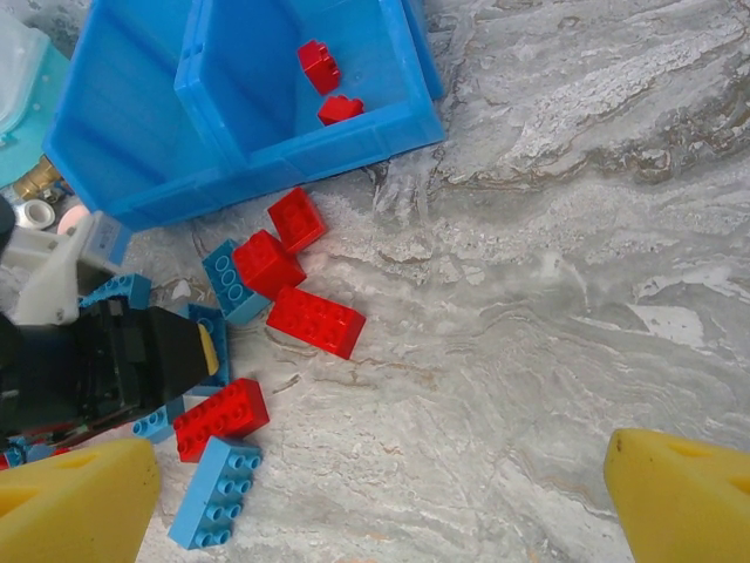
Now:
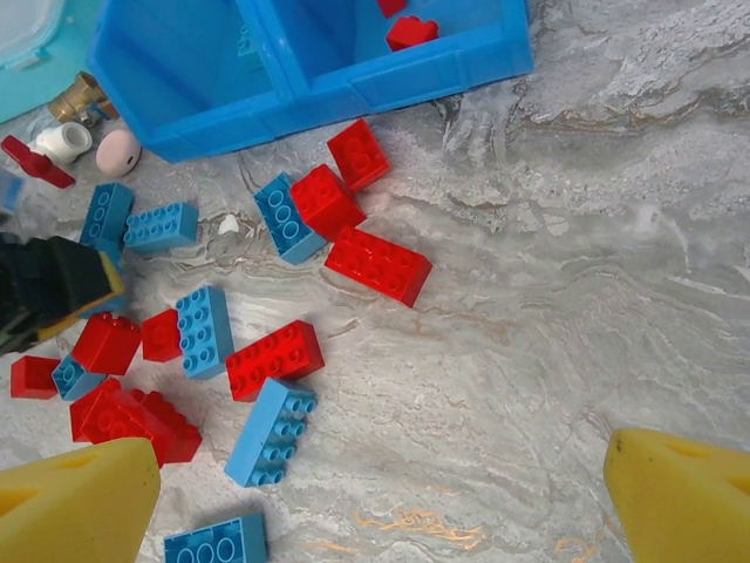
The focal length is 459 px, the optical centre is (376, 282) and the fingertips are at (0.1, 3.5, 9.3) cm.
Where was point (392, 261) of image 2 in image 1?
[326, 316]
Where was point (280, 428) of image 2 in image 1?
[223, 486]
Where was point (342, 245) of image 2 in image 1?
[281, 304]
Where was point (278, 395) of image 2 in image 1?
[220, 453]
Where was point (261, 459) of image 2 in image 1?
[205, 519]
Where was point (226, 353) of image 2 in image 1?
[175, 415]
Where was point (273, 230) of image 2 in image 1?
[219, 293]
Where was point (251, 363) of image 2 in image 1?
[197, 422]
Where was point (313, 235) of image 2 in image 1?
[256, 296]
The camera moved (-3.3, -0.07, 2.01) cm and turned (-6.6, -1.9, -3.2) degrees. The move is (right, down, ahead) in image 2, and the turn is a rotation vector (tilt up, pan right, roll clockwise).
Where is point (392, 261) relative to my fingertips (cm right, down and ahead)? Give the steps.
Same point in image 1: (326, 316)
Lens distortion: small
Corrected for the turn = (326, 316) rotated by (6.6, 1.9, 3.2) degrees = (341, 261)
Shift in x = 341 − 392 = -51 px
Pixels from centre = 341 − 376 = -35 px
Depth = (focal length × move right − pixels from centre × move ahead) ÷ shift = (459 × (-3.3) − (-35) × 2.01) ÷ (-51) = (-1514.7 − (-70.35)) ÷ (-51) = -1444.35 ÷ (-51) = 28.3 cm
Right of the camera = (x − centre x) × depth ÷ focal length = (392 − 376) × 28.3 ÷ 459 = 1.0 cm
Down from the camera = (y − centre y) × depth ÷ focal length = (261 − 282) × 28.3 ÷ 459 = -1.3 cm
Offset = (right, down, depth) − fingertips = (1.0, -1.3, 28.3) − (0.1, 3.5, 9.3) = (0.9, -4.8, 19.0) cm
Between the fingers? no
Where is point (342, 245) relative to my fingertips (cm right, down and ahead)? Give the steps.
Same point in image 1: (281, 304)
Lens distortion: small
Corrected for the turn = (281, 304) rotated by (6.6, 1.9, 3.2) degrees = (297, 246)
Shift in x = 297 − 342 = -45 px
Pixels from centre = 297 − 376 = -79 px
Depth = (focal length × move right − pixels from centre × move ahead) ÷ shift = (459 × (-3.3) − (-79) × 2.01) ÷ (-45) = (-1514.7 − (-158.79)) ÷ (-45) = -1355.91 ÷ (-45) = 30.1 cm
Right of the camera = (x − centre x) × depth ÷ focal length = (342 − 376) × 30.1 ÷ 459 = -2.2 cm
Down from the camera = (y − centre y) × depth ÷ focal length = (245 − 282) × 30.1 ÷ 459 = -2.4 cm
Offset = (right, down, depth) − fingertips = (-2.2, -2.4, 30.1) − (0.1, 3.5, 9.3) = (-2.3, -5.9, 20.8) cm
Between the fingers? no
